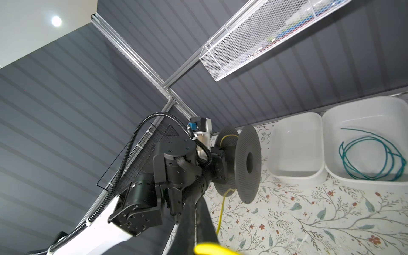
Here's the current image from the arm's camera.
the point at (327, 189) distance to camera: 41 cm
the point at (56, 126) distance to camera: 58 cm
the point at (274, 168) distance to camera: 52 cm
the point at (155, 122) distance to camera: 83 cm
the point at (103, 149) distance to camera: 67 cm
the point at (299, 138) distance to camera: 55 cm
